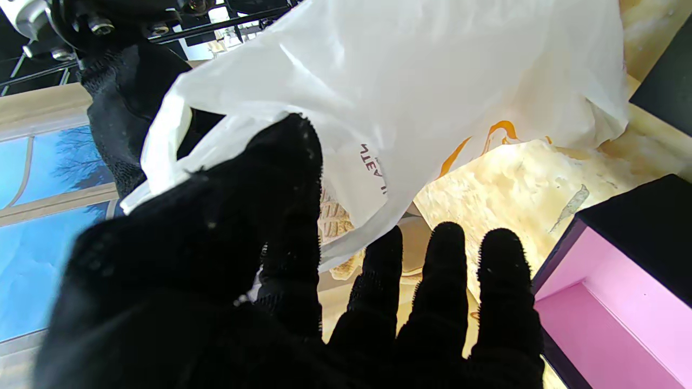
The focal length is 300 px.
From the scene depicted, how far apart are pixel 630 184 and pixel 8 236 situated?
0.870m

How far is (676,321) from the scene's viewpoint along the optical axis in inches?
7.65

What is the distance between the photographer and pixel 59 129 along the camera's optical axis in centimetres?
74.6

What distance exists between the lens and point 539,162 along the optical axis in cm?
26.6

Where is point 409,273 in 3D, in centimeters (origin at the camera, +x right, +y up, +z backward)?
(11.5, -12.8, -50.9)

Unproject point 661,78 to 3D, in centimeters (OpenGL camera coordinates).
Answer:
(16.1, 6.1, -14.6)

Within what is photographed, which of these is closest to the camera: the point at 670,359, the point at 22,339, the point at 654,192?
the point at 654,192

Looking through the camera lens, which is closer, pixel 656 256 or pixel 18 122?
pixel 656 256

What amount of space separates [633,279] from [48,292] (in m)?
0.714

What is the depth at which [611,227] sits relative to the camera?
15.0 cm

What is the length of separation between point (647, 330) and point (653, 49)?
0.644 ft

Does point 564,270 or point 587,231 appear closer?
point 587,231

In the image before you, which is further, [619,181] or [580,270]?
[580,270]

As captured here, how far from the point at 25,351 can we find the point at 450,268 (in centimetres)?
57.8

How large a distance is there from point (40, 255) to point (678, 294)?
0.758m

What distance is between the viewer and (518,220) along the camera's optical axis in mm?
314

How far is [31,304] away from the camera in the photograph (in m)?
0.435

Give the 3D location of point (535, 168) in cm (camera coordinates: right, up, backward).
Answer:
(17.8, 2.9, -27.2)

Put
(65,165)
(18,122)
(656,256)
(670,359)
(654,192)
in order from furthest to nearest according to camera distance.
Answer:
(18,122) > (65,165) > (670,359) > (654,192) > (656,256)

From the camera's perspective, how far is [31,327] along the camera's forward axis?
0.413 m

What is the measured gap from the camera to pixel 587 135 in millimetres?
199

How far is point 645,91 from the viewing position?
0.154 meters

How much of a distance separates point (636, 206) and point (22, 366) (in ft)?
2.181
